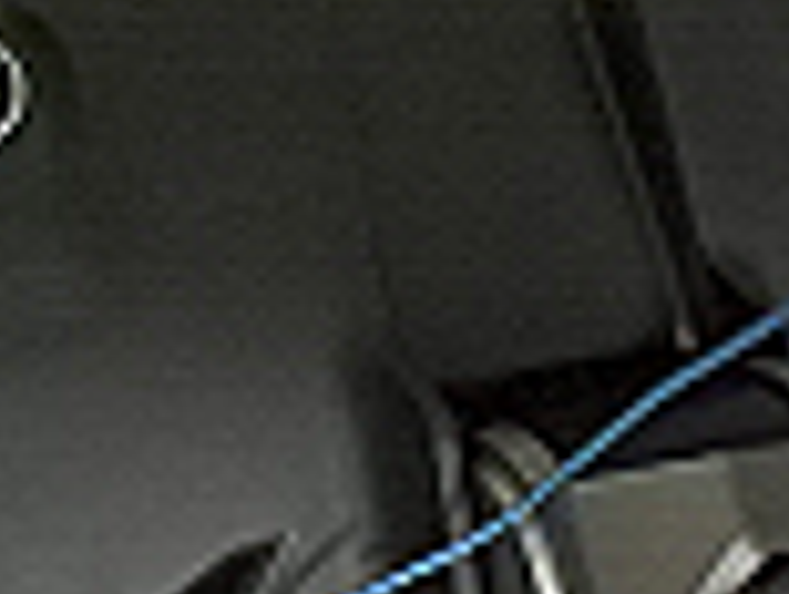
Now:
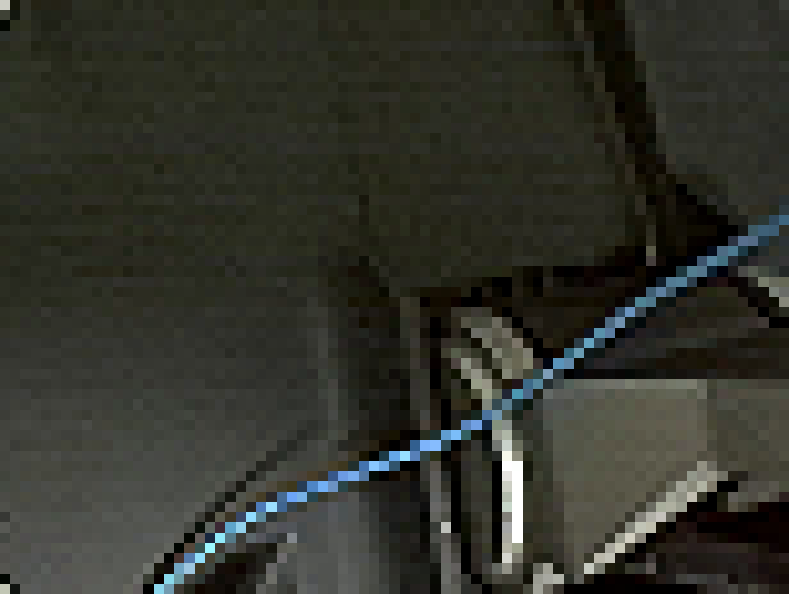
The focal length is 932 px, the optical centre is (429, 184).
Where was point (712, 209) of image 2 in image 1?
[739, 293]
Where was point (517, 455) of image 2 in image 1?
out of view
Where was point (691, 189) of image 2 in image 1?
[722, 271]
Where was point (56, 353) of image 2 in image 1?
[71, 477]
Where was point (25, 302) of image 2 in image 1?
[38, 423]
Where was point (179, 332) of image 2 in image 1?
[200, 452]
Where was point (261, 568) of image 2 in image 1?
on the gripper
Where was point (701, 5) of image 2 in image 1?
[738, 78]
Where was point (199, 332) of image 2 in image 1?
[221, 451]
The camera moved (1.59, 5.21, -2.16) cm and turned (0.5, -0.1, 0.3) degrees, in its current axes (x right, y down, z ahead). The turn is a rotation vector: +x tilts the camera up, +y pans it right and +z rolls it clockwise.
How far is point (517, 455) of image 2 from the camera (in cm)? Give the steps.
In image 1: out of view, so can't triangulate
Estimated depth ≈ 36.4 cm
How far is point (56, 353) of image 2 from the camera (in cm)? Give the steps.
In image 1: (71, 477)
Lens distortion: small
With the camera's turn undone = (71, 477) rotated by (-0.5, 0.1, -0.3) degrees = (73, 488)
Parallax in y = 488 − 353 = 135 px
Pixels from centre = 488 − 184 = 304 px
Depth = (focal length × move down − pixels from centre × move ahead) / parallax = (932 × 5.21 − 304 × (-2.16)) / 135 = (4855.72 − (-656.64)) / 135 = 5512.36 / 135 = 40.8 cm
